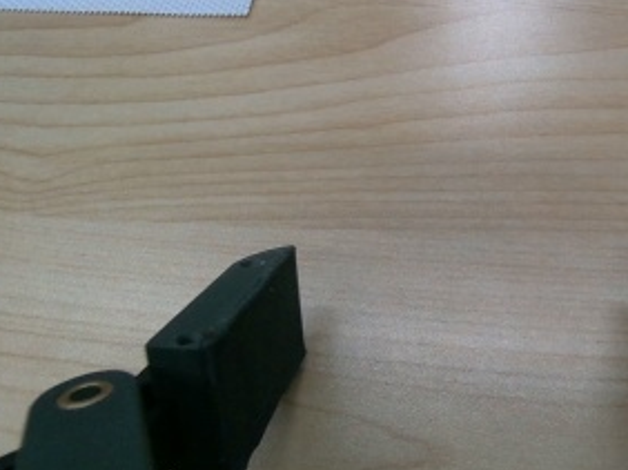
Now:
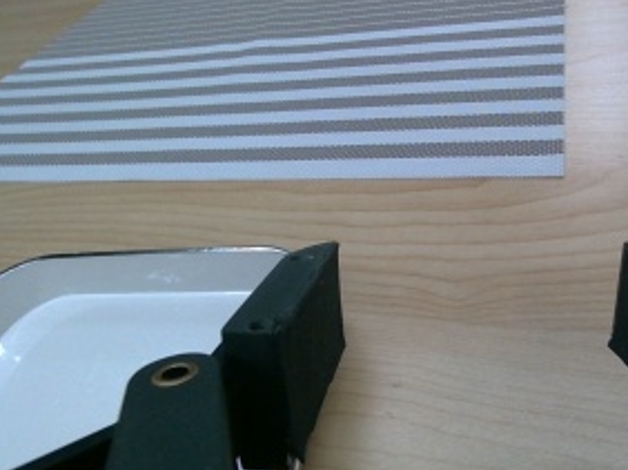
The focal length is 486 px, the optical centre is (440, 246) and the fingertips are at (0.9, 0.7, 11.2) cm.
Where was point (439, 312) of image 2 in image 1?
[4, 200]
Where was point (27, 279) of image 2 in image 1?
out of view
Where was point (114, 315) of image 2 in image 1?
out of view
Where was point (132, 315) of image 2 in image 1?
out of view
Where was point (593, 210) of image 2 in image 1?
[273, 60]
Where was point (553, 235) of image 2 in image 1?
[206, 92]
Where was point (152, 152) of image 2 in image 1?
out of view
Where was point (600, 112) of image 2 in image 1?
out of view
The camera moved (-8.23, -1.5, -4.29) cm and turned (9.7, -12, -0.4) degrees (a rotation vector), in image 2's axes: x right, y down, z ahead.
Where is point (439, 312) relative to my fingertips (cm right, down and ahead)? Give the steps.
Same point in image 1: (4, 200)
Lens distortion: small
Without the rotation = (4, 200) rotated by (-9.7, 12, 0.4) degrees = (161, 281)
Parallax in x = 161 - 439 = -278 px
Pixels from centre = 161 - 440 = -279 px
Depth = (focal length × move right - pixels from centre × move ahead) / parallax = (486 × (-8.23) - (-279) × (-4.29)) / (-278) = (-3999.78 - 1196.91) / (-278) = -5196.69 / (-278) = 18.7 cm
Right of the camera = (x - centre x) × depth / focal length = (439 - 440) × 18.7 / 486 = 0.0 cm
Down from the camera = (y - centre y) × depth / focal length = (312 - 246) × 18.7 / 486 = 2.5 cm
Offset = (right, down, depth) - fingertips = (0.0, 2.5, 18.7) - (0.9, 0.7, 11.2) = (-0.9, 1.8, 7.5) cm
Would closing now pinch that exact spot? no
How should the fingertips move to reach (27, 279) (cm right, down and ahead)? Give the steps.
Same point in image 1: out of view, so can't triangulate
Depth by eye ≈ 19.6 cm
Right of the camera = (x - centre x) × depth / focal length = (27 - 440) × 19.6 / 486 = -16.7 cm
Down from the camera = (y - centre y) × depth / focal length = (279 - 246) × 19.6 / 486 = 1.3 cm
Offset = (right, down, depth) - fingertips = (-16.7, 1.3, 19.6) - (0.9, 0.7, 11.2) = (-17.6, 0.6, 8.4) cm
Would closing now pinch that exact spot? no
